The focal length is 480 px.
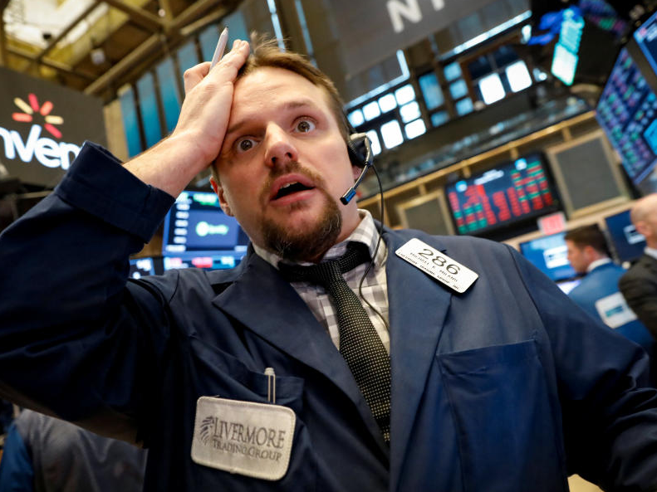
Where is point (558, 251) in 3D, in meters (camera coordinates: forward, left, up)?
(5.10, -2.42, -0.06)

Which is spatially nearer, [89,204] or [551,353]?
[89,204]

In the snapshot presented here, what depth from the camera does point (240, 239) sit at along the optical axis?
3692 mm

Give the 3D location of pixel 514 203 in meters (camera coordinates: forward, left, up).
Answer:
(5.35, -2.05, 0.47)

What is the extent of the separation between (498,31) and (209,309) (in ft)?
33.3

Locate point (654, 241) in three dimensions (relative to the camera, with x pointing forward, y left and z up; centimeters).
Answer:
(298, -199, 3)

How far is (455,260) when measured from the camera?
1235 millimetres

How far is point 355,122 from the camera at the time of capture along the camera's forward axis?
40.4 feet

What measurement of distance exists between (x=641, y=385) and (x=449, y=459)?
48 centimetres

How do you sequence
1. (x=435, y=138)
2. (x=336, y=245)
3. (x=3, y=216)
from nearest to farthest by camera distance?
(x=336, y=245) → (x=3, y=216) → (x=435, y=138)

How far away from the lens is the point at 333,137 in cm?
127

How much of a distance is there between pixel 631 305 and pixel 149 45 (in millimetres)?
5143

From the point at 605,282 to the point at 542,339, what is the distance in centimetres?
265

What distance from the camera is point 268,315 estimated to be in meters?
1.07

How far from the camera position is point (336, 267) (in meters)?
1.19

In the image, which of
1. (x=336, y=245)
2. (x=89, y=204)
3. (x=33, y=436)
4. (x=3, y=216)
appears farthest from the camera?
(x=3, y=216)

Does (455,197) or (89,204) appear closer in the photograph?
(89,204)

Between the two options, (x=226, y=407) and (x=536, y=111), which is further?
(x=536, y=111)

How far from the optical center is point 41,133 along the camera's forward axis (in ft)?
11.5

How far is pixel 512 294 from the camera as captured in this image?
1113 millimetres

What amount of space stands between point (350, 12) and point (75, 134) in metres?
2.28

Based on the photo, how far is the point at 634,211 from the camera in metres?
3.16

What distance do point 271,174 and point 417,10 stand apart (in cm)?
224
